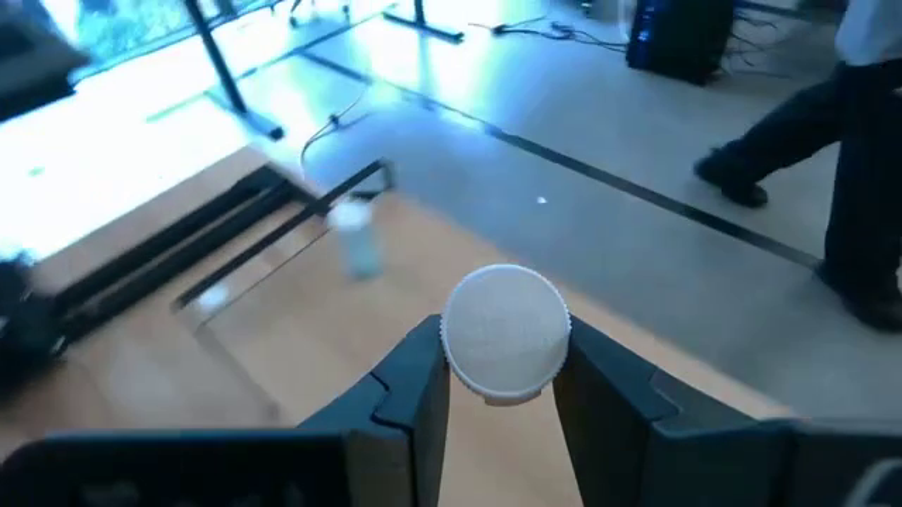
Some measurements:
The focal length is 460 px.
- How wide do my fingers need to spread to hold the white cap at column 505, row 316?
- 2.5cm
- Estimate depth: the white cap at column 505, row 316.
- 8.8cm
